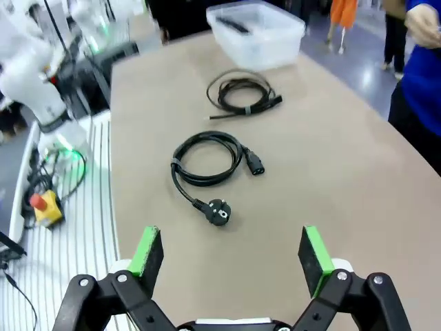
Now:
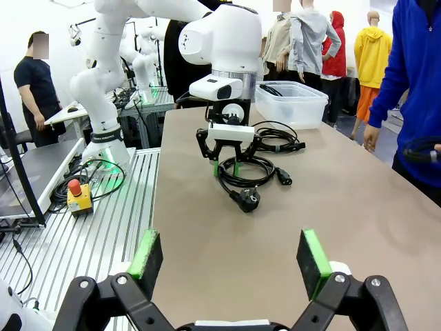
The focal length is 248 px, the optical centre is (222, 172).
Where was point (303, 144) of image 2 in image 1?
[279, 98]
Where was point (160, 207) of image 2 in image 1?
[122, 234]
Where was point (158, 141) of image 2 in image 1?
hidden
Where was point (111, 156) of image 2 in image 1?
[66, 142]
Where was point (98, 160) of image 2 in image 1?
[54, 151]
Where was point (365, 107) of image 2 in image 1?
[340, 9]
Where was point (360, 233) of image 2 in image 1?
[355, 240]
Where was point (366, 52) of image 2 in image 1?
out of view
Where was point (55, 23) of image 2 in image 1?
out of view
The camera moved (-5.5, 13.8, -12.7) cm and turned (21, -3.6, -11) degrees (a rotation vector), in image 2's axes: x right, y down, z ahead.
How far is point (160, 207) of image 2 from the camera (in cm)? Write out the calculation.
Match in image 1: (122, 234)
Lens distortion: too large to triangulate
Depth ≈ 46.5 cm
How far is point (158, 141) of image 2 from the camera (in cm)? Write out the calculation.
Match in image 1: hidden, so can't triangulate
Depth ≈ 263.3 cm
